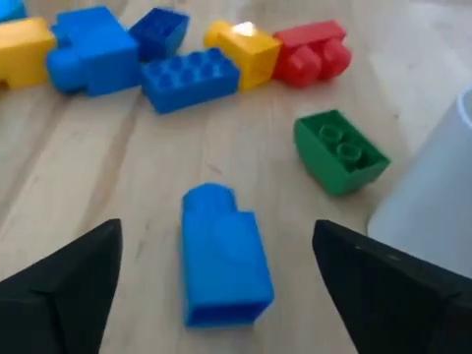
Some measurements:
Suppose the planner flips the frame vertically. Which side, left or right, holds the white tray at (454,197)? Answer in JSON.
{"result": "right"}
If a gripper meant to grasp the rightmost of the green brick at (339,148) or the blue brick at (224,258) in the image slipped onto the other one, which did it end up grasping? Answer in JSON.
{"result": "the blue brick"}
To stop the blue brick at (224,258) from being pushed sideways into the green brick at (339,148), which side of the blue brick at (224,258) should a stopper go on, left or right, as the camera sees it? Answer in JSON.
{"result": "right"}
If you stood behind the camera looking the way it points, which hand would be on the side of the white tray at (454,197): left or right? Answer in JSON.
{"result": "right"}
